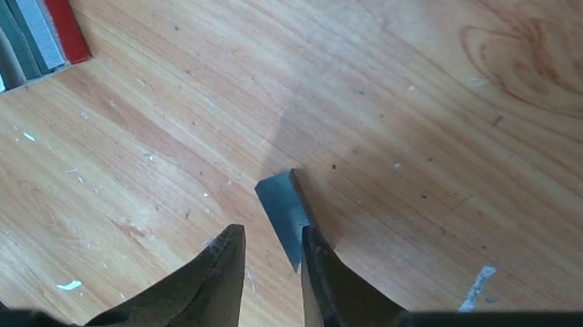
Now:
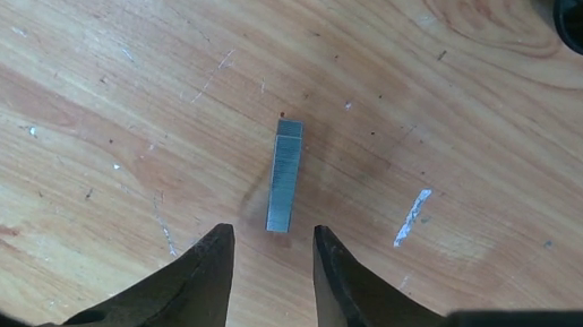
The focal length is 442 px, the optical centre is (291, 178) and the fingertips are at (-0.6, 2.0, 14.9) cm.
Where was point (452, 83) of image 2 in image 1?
[513, 152]
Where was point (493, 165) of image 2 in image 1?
[574, 254]
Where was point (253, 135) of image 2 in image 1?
[309, 183]
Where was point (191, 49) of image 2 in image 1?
[256, 101]
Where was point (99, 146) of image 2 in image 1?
[193, 176]
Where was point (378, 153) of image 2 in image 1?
[431, 218]
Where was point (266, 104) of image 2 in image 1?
[319, 156]
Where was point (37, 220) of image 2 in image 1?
[156, 227]
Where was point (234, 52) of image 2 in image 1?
[290, 106]
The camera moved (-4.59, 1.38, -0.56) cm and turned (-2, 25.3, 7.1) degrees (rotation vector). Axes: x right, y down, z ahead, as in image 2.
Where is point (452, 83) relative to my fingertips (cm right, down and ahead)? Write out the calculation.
In image 1: (513, 152)
Lens distortion: small
Corrected for the turn = (513, 152) rotated by (2, -25.3, -7.1) degrees = (297, 127)
Parallax in x = 297 − 452 = -155 px
Pixels from centre = 297 − 291 = 6 px
Depth = (focal length × move right − pixels from centre × move ahead) / parallax = (442 × (-4.59) − 6 × (-0.56)) / (-155) = (-2028.78 − (-3.36)) / (-155) = -2025.42 / (-155) = 13.1 cm
Right of the camera = (x − centre x) × depth / focal length = (452 − 291) × 13.1 / 442 = 4.8 cm
Down from the camera = (y − centre y) × depth / focal length = (83 − 178) × 13.1 / 442 = -2.8 cm
From the fingertips = (right, down, depth) − fingertips = (4.8, -2.8, 13.1) − (-0.6, 2.0, 14.9) = (5.4, -4.8, -1.8) cm
Between the fingers? no
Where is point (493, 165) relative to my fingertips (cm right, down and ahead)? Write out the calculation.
In image 1: (574, 254)
Lens distortion: small
Corrected for the turn = (574, 254) rotated by (2, -25.3, -7.1) degrees = (353, 209)
Parallax in x = 353 − 493 = -140 px
Pixels from centre = 353 − 291 = 62 px
Depth = (focal length × move right − pixels from centre × move ahead) / parallax = (442 × (-4.59) − 62 × (-0.56)) / (-140) = (-2028.78 − (-34.72)) / (-140) = -1994.06 / (-140) = 14.2 cm
Right of the camera = (x − centre x) × depth / focal length = (493 − 291) × 14.2 / 442 = 6.5 cm
Down from the camera = (y − centre y) × depth / focal length = (165 − 178) × 14.2 / 442 = -0.4 cm
From the fingertips = (right, down, depth) − fingertips = (6.5, -0.4, 14.2) − (-0.6, 2.0, 14.9) = (7.1, -2.4, -0.7) cm
Between the fingers? no
